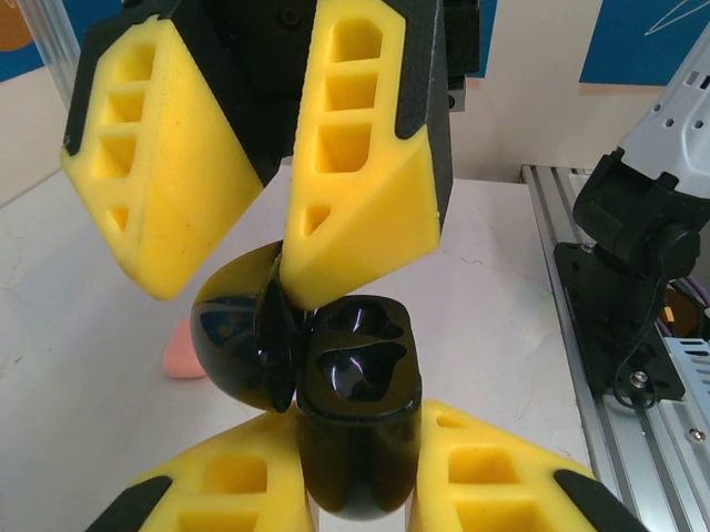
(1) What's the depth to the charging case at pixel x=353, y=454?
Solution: Relative to the camera, the charging case at pixel x=353, y=454 sits at a depth of 6.3 centimeters.
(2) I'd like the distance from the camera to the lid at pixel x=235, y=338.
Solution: By my estimate, the lid at pixel x=235, y=338 is 6.5 centimeters from the camera.
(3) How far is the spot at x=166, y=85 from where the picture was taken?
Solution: From where the picture was taken, the spot at x=166, y=85 is about 9.9 centimeters away.
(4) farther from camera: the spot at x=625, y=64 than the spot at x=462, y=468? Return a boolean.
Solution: true
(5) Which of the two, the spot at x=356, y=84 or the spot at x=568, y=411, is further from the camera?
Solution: Of the spot at x=356, y=84 and the spot at x=568, y=411, the one sitting further away is the spot at x=568, y=411.
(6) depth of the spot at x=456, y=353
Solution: The spot at x=456, y=353 lies at roughly 38.5 centimeters from the camera.
